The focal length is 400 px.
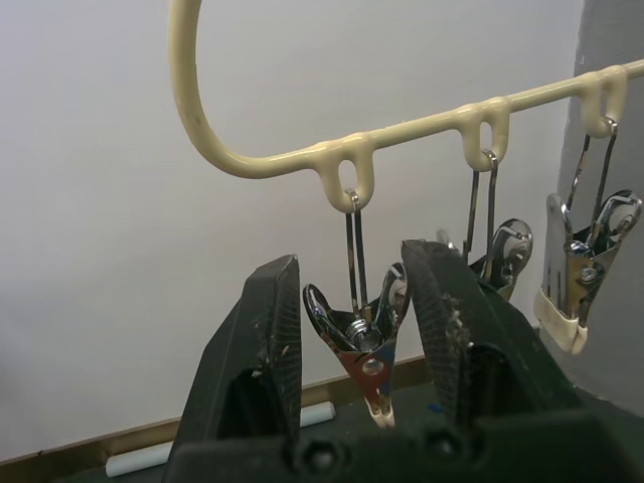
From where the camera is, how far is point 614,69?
181 mm

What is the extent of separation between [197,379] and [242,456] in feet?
0.054

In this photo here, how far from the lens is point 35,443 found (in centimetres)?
88.6

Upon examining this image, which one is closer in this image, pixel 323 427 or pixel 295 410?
pixel 295 410

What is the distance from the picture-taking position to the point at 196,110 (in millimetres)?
120

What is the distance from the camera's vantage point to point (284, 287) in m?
0.089

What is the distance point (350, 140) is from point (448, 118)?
0.126 feet

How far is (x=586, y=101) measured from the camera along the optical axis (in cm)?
19.1

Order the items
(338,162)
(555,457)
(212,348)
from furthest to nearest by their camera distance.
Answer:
(338,162), (212,348), (555,457)

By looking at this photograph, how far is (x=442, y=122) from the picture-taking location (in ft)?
0.459

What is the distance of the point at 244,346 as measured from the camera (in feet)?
0.228

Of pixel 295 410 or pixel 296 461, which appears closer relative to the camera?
pixel 296 461

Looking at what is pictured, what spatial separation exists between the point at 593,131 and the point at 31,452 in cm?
119.4

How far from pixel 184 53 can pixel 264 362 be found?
0.234 feet

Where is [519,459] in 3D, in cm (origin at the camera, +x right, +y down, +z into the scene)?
(2.5, 2.8, 5.0)

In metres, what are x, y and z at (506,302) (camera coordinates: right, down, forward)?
(0.034, 0.012, 0.073)

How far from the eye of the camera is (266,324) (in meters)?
0.073

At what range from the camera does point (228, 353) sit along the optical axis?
6.9cm

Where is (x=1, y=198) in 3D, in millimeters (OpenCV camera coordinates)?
(-565, -67, 688)

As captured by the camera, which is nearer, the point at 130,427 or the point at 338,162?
the point at 338,162

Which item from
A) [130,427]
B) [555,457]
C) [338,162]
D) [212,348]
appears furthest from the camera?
[130,427]

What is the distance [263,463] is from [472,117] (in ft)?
0.424

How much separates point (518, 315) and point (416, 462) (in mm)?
33
